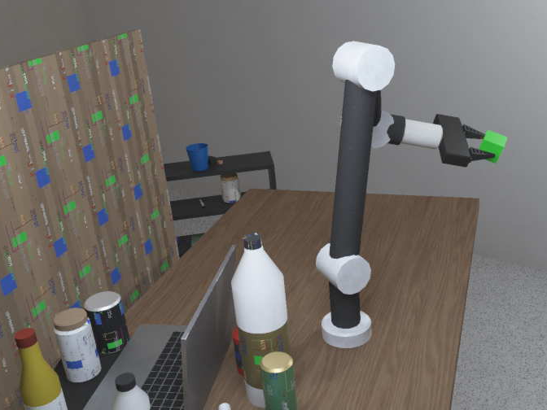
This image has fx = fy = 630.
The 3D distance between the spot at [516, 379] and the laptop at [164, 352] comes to 1.73 m.
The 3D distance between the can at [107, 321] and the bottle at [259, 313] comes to 0.40 m.
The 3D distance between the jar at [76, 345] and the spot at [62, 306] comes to 0.59 m.
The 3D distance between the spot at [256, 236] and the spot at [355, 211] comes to 0.22 m.
